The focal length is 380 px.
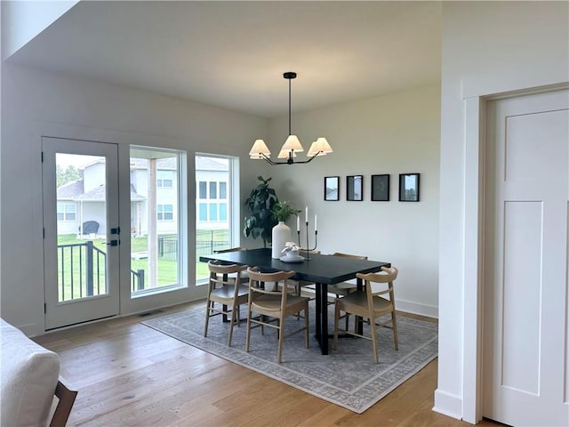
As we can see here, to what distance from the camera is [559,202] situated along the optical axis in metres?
2.15

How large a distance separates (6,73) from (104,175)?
1.35m

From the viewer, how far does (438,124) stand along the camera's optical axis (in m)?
4.53

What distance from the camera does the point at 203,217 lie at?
5.65 m

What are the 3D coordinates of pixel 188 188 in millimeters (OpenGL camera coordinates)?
(-1353, 355, -5305)

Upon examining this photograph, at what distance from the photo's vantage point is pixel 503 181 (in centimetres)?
235

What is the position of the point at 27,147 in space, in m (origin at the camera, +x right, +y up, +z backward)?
(-2.65, 0.68, -3.89)

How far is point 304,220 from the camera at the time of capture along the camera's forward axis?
19.6ft

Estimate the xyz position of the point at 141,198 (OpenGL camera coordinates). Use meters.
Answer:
(-1.86, 0.19, -4.94)

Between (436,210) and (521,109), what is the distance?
94.1 inches

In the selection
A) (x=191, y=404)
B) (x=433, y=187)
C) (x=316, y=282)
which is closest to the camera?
(x=191, y=404)

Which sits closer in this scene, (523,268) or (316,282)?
(523,268)

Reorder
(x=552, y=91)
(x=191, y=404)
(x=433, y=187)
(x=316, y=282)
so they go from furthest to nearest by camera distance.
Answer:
(x=433, y=187), (x=316, y=282), (x=191, y=404), (x=552, y=91)

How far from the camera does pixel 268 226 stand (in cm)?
585

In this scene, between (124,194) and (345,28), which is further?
(124,194)

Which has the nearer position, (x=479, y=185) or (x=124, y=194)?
(x=479, y=185)

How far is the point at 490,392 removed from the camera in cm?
242

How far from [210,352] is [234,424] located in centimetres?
119

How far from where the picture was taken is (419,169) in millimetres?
4684

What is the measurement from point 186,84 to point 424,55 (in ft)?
8.64

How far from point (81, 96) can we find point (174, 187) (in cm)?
160

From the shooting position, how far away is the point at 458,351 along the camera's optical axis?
2.47 m

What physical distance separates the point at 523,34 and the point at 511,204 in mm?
981
